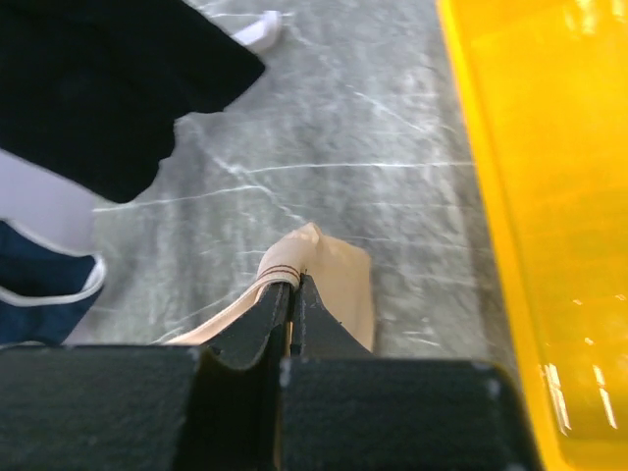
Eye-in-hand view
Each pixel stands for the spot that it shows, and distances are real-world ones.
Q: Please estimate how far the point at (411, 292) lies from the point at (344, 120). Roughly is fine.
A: about 197 mm
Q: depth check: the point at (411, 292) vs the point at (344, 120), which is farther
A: the point at (344, 120)
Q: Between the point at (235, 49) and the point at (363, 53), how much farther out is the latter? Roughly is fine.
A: about 70 mm
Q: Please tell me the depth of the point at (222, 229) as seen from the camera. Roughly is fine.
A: about 453 mm
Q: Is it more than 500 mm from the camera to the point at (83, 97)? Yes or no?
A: no
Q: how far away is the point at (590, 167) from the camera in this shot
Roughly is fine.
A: about 290 mm
